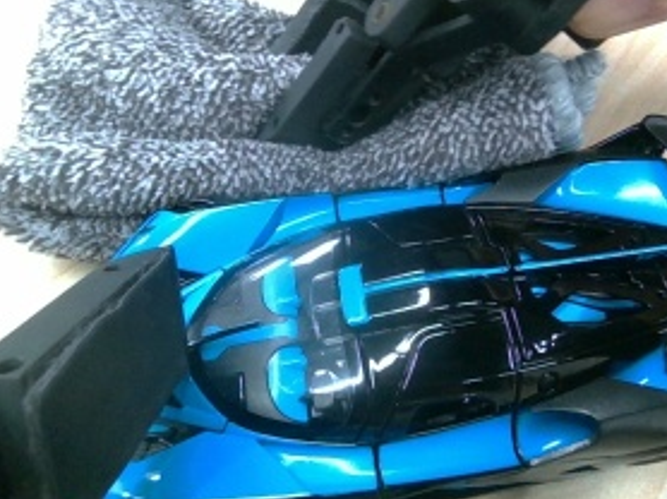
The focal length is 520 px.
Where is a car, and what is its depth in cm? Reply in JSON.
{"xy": [428, 322], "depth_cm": 9.0}
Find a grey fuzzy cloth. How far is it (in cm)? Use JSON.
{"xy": [159, 77], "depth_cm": 11.8}
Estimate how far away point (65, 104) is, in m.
0.122
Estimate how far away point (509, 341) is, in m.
0.090
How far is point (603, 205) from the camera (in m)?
0.113
